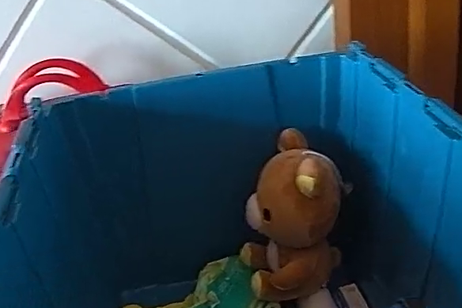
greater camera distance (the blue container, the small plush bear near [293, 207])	The blue container.
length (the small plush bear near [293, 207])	8.1 inches.
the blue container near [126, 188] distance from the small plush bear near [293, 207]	8.7 inches.
